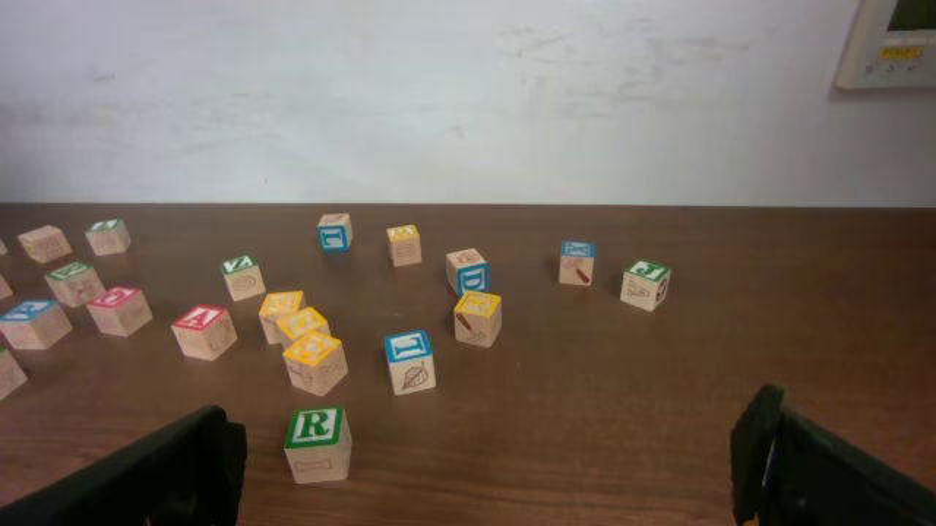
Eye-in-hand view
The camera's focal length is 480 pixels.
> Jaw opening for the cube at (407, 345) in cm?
3.0 cm
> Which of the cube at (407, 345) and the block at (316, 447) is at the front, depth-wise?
The block
